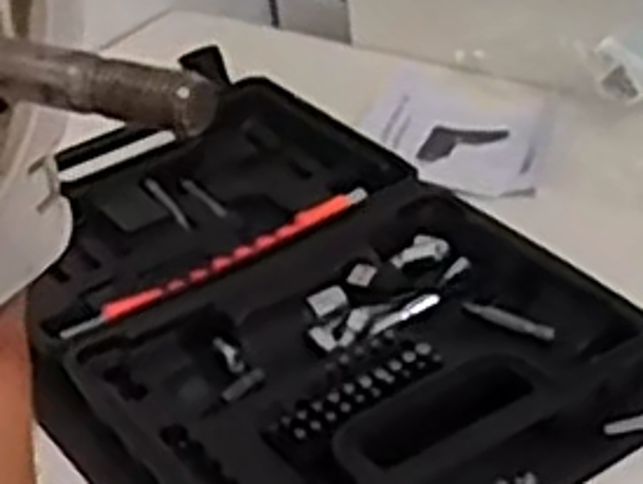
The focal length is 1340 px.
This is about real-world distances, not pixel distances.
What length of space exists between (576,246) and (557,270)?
9.7cm

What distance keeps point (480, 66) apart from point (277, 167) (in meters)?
0.166

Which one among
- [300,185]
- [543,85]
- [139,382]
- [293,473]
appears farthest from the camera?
[543,85]

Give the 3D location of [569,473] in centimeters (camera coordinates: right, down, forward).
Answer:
(9.9, 9.3, 53.1)

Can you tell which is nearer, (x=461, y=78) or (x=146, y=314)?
(x=146, y=314)

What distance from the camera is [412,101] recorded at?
0.788m

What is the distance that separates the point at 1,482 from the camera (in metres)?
0.229

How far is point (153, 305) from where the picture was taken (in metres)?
0.619

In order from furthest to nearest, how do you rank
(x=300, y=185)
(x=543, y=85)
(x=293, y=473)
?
(x=543, y=85)
(x=300, y=185)
(x=293, y=473)

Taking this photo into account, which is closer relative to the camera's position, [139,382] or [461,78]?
[139,382]

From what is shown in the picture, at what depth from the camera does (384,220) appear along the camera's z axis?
64.9cm

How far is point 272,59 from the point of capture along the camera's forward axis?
0.939 meters

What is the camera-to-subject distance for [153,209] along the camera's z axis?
69.4 cm

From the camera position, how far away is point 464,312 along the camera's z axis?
606 millimetres

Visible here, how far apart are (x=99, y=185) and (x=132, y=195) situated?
0.018 metres

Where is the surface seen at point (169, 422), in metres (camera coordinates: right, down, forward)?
(-0.065, 0.077, 0.570)

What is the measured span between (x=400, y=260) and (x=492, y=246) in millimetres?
44

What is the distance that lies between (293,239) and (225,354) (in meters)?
0.080

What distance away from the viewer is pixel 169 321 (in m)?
0.607

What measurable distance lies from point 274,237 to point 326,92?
0.921ft

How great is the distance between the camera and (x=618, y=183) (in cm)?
71.1

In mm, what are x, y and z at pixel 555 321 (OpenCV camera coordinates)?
(102, 35, 582)

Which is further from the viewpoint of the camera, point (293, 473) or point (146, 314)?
point (146, 314)
